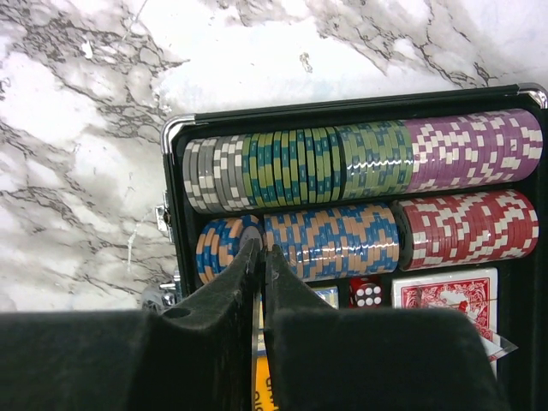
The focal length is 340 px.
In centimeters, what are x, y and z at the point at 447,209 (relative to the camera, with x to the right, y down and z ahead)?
(9.0, 0.1, 17.5)

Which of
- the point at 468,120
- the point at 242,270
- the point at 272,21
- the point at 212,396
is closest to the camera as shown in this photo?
the point at 212,396

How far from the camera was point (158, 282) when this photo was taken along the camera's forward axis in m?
0.215

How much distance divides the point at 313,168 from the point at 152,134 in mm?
104

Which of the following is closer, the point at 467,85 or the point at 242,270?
the point at 242,270

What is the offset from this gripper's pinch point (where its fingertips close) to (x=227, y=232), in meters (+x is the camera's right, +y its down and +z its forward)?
(-0.019, -0.007, 0.024)

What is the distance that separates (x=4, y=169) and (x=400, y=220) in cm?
23.3

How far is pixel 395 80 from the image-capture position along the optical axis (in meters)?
0.205

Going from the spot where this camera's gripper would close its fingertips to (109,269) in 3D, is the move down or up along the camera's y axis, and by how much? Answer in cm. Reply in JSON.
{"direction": "down", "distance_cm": 2.0}

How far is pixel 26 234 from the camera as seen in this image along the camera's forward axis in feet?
0.676

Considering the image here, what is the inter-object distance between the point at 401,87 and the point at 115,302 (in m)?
0.227

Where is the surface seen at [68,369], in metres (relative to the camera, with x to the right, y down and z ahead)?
(-0.019, 0.015, 0.031)

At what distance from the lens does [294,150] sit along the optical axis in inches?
6.40

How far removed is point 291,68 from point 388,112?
0.211 ft

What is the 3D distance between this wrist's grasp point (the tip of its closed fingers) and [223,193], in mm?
36

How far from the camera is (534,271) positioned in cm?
18.8

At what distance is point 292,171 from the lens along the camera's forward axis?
0.532ft

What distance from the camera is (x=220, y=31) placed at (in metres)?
0.195

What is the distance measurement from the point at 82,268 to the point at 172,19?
16.2cm

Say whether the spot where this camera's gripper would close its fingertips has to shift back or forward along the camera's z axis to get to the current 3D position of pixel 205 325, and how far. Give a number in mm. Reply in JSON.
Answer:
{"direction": "back", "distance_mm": 87}

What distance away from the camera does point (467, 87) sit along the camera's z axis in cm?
20.8

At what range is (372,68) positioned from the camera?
203 mm

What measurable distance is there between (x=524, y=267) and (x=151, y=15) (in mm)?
260

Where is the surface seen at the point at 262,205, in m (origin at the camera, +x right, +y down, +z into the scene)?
(-0.007, -0.001, 0.172)

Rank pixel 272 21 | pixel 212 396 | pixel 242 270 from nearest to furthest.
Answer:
pixel 212 396
pixel 242 270
pixel 272 21

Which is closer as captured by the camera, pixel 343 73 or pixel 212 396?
pixel 212 396
